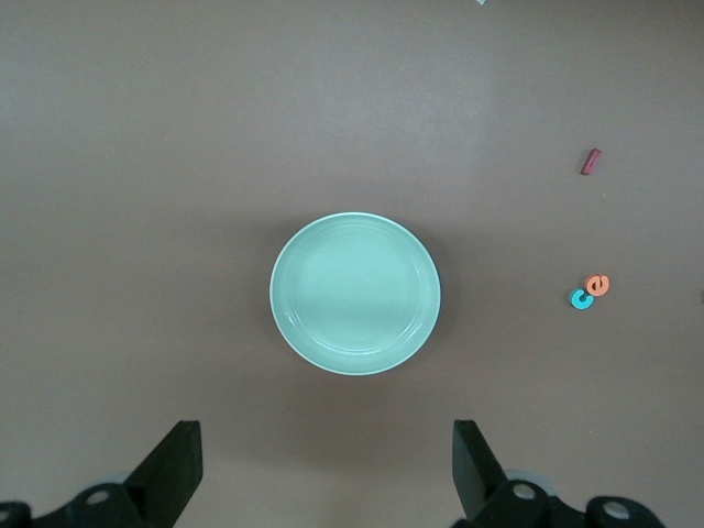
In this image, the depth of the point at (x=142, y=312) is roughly 53.9 cm.
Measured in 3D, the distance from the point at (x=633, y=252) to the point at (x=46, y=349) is 74.5 cm.
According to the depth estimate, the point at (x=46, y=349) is 55.9 cm from the camera.
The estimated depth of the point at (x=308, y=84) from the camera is 46.4 cm.
